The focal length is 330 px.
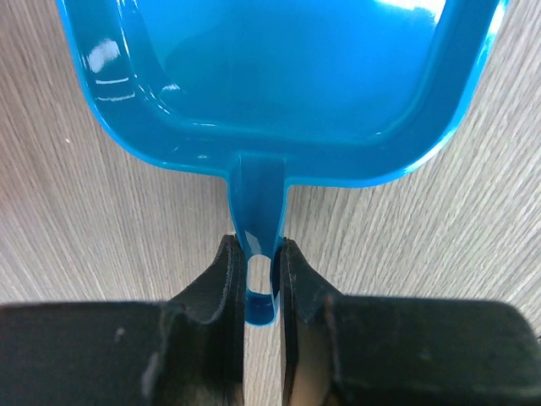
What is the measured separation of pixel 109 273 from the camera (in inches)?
8.00

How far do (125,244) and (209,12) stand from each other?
13.1cm

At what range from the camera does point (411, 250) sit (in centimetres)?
15.7

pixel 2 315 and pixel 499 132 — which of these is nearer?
pixel 2 315

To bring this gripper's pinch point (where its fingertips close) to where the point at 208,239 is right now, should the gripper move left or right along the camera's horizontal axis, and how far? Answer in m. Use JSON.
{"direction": "left", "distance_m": 0.029}

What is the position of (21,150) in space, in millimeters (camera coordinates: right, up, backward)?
(-117, 26, -154)

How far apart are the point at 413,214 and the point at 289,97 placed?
0.246 feet

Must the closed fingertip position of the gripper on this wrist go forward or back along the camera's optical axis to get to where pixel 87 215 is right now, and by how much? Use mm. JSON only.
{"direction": "forward", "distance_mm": 25}

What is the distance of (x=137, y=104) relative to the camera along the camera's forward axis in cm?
11.9

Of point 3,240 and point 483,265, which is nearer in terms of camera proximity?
point 483,265

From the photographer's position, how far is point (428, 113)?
0.337ft

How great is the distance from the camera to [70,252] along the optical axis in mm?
196

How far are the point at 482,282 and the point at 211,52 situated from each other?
6.37 inches

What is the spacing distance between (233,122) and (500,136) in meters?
0.097

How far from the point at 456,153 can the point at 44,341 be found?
13.5 centimetres

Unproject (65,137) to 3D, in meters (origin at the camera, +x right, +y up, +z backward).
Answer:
(-0.092, 0.030, -0.146)

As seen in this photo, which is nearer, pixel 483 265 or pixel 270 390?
pixel 483 265

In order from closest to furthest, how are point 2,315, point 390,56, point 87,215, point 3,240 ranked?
point 2,315 < point 390,56 < point 87,215 < point 3,240

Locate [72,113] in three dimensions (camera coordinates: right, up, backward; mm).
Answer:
(-84, 38, -138)

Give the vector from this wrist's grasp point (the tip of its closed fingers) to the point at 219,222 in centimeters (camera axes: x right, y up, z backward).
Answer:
(-2.2, 0.9, -1.5)

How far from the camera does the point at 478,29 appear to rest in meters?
0.084

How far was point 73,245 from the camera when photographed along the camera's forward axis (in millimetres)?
192

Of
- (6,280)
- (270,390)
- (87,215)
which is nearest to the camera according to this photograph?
(87,215)

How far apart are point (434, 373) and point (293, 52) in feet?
0.336

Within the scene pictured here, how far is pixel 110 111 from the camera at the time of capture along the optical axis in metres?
0.108

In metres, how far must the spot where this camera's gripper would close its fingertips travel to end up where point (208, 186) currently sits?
0.037

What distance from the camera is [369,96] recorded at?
0.368ft
